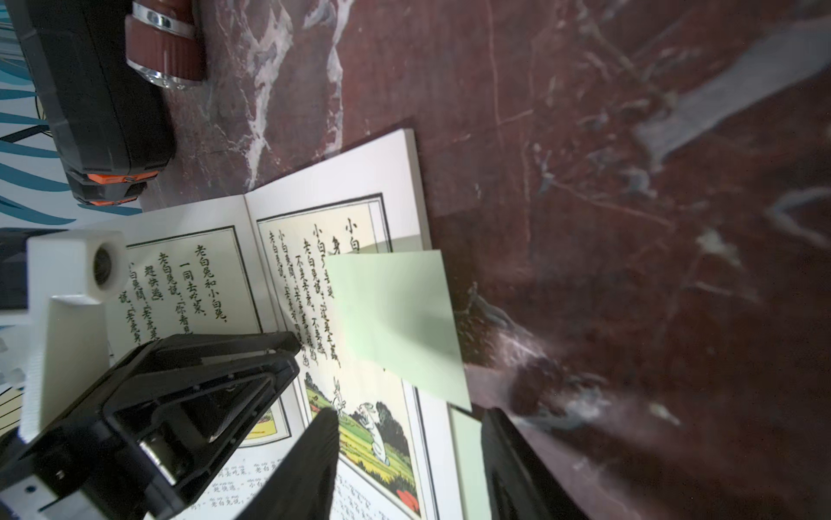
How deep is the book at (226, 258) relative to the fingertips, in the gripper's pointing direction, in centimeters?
approximately 11.3 centimeters

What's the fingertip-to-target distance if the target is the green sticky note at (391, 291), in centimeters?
approximately 4.5 centimeters

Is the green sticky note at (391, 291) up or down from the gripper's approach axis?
up

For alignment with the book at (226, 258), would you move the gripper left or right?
left

